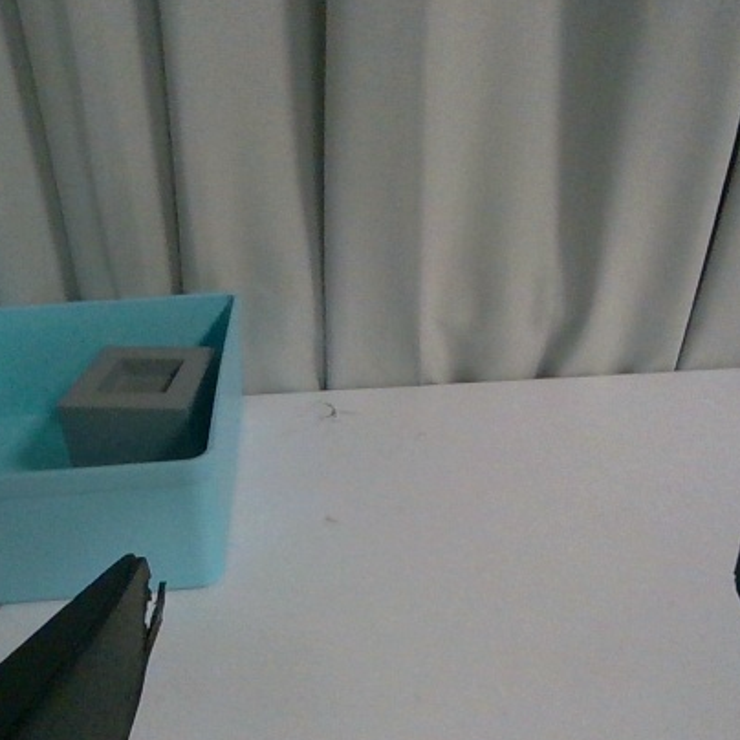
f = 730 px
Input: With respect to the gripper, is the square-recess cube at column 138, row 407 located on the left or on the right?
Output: Left
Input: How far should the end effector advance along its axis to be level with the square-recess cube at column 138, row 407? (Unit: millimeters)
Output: About 338 mm
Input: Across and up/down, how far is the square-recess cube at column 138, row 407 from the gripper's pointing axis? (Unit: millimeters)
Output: Left: 153 mm, then down: 178 mm
